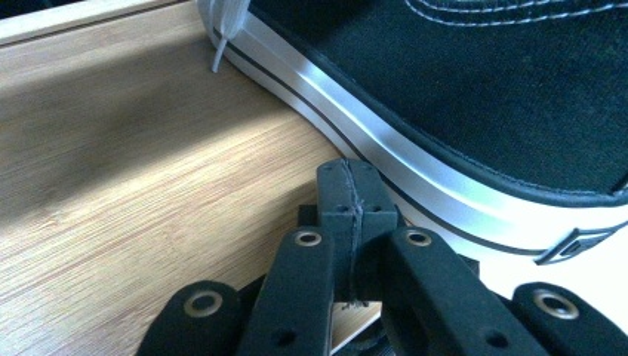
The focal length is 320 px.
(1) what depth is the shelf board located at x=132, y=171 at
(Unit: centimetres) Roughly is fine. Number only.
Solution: 12
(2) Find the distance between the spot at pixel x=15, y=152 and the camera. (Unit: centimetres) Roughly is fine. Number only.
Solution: 13
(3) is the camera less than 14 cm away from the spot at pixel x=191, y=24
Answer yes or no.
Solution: No.
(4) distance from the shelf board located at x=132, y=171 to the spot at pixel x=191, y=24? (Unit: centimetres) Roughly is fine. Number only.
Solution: 11
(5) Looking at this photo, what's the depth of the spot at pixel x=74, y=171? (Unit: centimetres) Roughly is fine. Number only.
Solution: 12
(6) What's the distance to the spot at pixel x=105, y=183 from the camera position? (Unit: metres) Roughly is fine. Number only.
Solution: 0.12
